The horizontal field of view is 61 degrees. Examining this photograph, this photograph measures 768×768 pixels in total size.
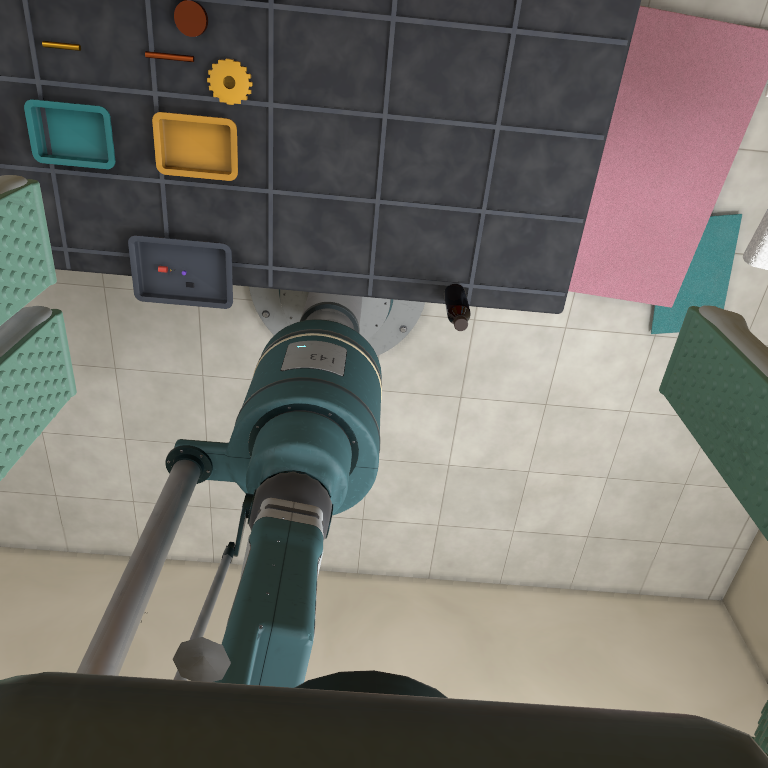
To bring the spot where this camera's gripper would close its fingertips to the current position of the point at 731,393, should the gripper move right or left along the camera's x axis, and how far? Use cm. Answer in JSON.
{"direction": "right", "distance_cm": 8.3}

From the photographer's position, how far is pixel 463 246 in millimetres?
1269

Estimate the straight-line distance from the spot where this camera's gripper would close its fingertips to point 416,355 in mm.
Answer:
2037

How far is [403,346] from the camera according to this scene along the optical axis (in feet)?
7.186

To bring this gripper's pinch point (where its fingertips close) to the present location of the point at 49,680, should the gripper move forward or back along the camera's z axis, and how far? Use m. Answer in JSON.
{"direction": "back", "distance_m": 0.151}

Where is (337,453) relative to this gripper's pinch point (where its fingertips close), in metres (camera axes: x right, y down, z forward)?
(-0.078, 0.137, 0.963)

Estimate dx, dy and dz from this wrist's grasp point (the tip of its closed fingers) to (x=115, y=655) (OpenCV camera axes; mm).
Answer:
(-358, 382, 705)

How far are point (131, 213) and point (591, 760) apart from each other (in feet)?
4.456

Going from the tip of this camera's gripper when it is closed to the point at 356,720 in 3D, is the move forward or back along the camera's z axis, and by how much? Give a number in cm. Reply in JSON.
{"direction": "back", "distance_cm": 15.1}

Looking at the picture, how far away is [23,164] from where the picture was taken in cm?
120.1

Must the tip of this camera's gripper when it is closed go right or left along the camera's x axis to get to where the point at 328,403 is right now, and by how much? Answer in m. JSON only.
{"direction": "left", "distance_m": 0.097}

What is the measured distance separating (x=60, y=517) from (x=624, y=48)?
2514 mm

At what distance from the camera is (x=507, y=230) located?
49.27 inches

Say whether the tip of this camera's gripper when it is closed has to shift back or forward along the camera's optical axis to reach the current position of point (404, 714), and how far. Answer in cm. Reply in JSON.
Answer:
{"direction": "back", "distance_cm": 15.1}

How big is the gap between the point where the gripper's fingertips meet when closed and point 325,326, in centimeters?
127.7

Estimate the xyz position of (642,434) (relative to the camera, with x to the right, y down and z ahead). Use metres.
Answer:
(0.933, 0.182, 2.359)

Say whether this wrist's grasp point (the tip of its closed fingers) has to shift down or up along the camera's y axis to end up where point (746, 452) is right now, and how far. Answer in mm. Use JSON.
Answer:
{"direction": "down", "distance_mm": 31}

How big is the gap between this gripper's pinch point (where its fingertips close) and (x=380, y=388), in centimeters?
127.9

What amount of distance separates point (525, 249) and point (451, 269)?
0.147 metres

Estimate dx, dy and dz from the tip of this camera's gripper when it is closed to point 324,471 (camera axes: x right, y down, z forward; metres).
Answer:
(-0.097, 0.164, 0.929)
